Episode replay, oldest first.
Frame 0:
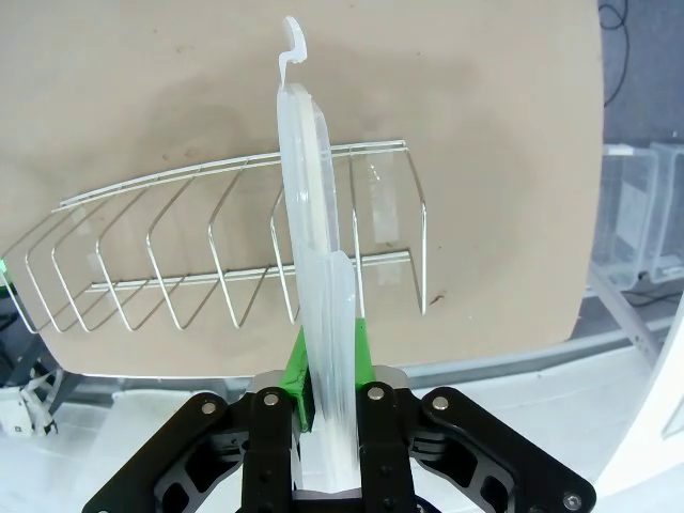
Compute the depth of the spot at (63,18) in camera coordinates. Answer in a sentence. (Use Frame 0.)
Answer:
It's 0.205 metres away.
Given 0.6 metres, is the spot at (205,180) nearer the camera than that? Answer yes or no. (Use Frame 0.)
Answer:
Yes.
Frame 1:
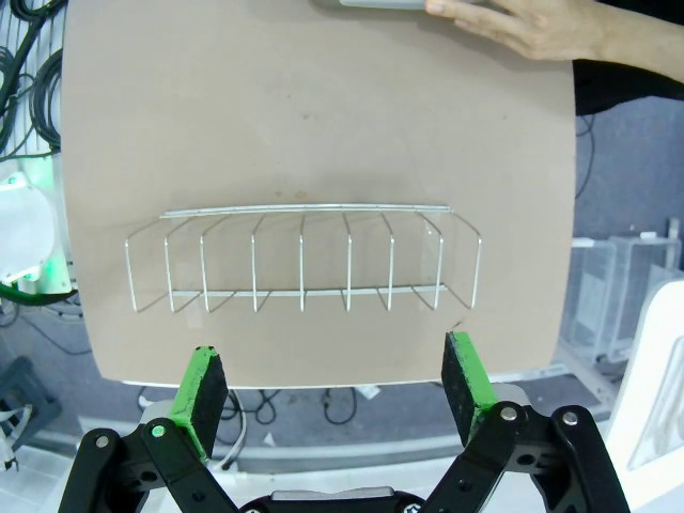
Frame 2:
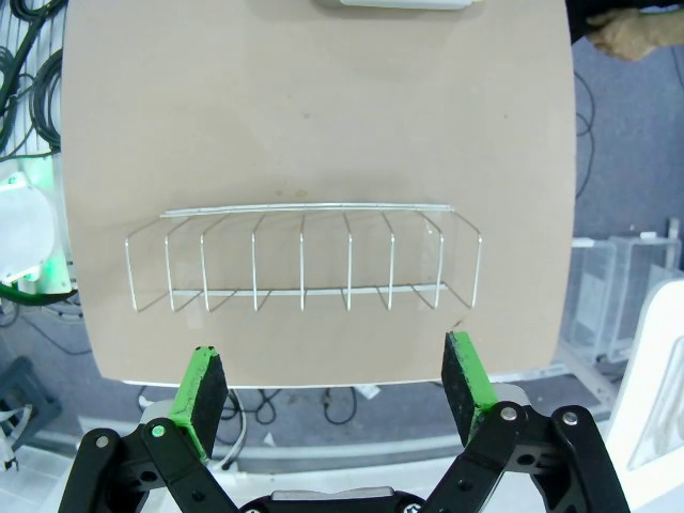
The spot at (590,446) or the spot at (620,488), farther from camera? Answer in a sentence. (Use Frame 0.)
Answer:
The spot at (590,446) is farther.
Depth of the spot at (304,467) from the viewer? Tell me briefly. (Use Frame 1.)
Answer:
Close to 1.502 metres.
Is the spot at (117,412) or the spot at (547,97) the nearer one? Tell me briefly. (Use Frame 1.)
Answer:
Looks like the spot at (547,97).
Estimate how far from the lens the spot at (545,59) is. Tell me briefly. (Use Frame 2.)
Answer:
Around 0.354 metres.
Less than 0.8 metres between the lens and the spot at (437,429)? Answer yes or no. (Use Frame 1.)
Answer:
No.
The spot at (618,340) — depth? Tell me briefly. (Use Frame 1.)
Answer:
Around 1.422 metres.
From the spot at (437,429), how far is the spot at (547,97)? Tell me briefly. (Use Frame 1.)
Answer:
Roughly 1.509 metres in a straight line.
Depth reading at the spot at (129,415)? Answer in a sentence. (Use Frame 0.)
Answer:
I'd estimate 1.549 metres.
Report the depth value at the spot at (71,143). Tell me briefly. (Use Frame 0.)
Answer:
About 0.258 metres from the camera.
